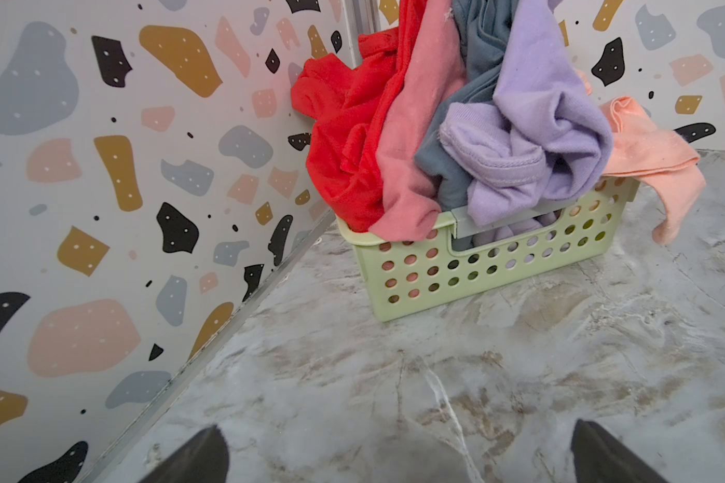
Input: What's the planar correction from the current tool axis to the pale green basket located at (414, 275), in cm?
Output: 1.2 cm to the right, 3.3 cm down.
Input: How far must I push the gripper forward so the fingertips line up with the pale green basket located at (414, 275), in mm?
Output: 141 mm.
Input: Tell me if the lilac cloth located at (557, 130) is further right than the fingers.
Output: Yes.
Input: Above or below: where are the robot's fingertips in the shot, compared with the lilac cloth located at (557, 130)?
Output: Below.
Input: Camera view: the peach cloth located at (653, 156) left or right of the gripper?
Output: Right.
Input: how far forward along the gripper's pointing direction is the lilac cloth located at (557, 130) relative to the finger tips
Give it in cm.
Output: 9.6 cm.
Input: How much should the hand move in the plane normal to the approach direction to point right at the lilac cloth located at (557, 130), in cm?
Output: 7.0 cm to the right, 6.3 cm up.
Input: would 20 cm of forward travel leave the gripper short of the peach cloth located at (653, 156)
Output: No.
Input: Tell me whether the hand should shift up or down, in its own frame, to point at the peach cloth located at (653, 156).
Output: Up.
